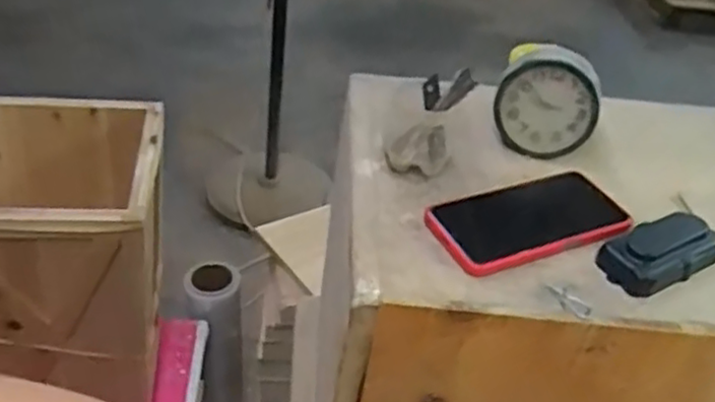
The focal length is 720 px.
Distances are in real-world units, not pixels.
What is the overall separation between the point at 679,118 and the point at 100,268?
0.688 meters

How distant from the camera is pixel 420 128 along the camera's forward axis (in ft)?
1.970

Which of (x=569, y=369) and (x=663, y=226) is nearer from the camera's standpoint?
(x=569, y=369)

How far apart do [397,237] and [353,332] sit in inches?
3.51

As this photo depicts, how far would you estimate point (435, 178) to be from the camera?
2.027 ft

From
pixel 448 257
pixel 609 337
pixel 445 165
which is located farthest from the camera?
pixel 445 165

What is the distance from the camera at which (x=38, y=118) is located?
0.930 meters

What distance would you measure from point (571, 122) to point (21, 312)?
0.654 m

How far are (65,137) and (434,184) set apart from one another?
1.882 ft

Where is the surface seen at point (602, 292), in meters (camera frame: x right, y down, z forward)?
(0.184, 0.069, 0.537)

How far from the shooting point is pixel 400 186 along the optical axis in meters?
0.615

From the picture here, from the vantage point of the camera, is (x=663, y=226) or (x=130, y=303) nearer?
(x=663, y=226)

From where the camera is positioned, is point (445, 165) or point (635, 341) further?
point (445, 165)

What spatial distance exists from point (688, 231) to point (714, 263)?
1.33 inches

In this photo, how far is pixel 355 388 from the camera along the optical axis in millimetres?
548

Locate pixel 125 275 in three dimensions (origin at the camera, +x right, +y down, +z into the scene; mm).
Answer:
(-272, 88, 840)

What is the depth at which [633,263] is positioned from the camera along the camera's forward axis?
531 millimetres

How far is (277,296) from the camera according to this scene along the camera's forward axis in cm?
110.6

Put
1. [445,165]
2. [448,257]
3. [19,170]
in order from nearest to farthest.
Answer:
1. [448,257]
2. [445,165]
3. [19,170]

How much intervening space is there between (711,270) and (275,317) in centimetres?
68.9

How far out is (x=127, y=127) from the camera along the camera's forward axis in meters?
0.952

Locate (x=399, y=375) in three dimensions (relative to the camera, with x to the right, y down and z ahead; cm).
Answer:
(3.1, 12.9, 53.2)

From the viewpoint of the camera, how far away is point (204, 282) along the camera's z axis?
51.14 inches
